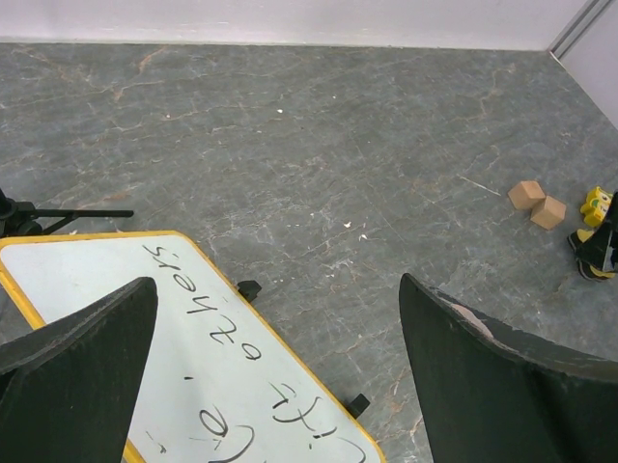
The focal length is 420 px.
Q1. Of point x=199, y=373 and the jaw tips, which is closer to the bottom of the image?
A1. Point x=199, y=373

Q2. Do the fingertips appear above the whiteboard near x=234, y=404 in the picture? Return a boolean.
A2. True

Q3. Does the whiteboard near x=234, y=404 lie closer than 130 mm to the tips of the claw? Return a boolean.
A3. False

